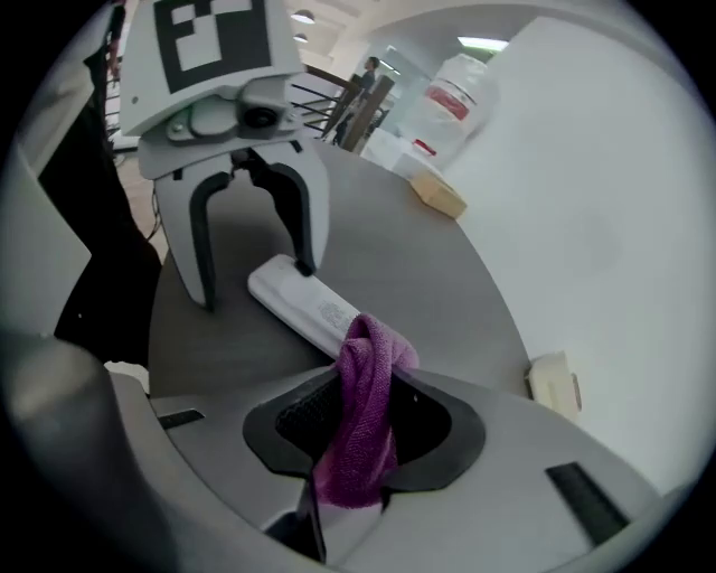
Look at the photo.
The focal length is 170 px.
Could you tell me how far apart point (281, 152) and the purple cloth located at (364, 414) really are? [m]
0.166
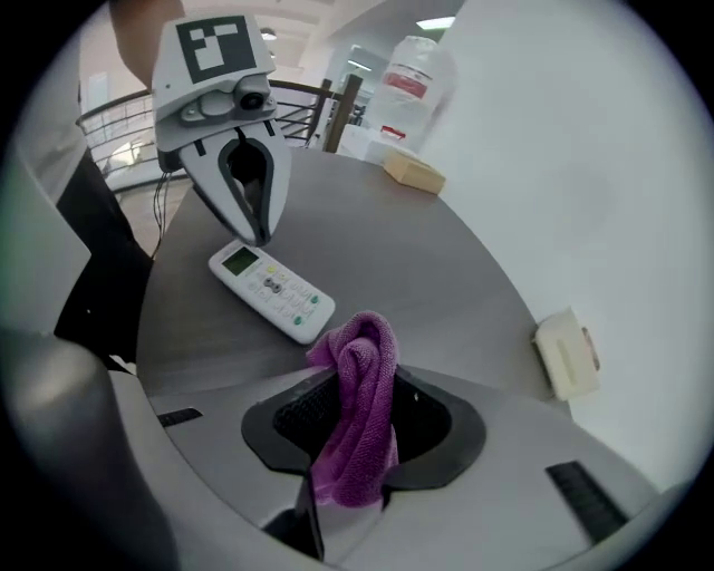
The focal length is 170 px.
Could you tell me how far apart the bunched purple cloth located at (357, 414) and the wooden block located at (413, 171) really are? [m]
0.646
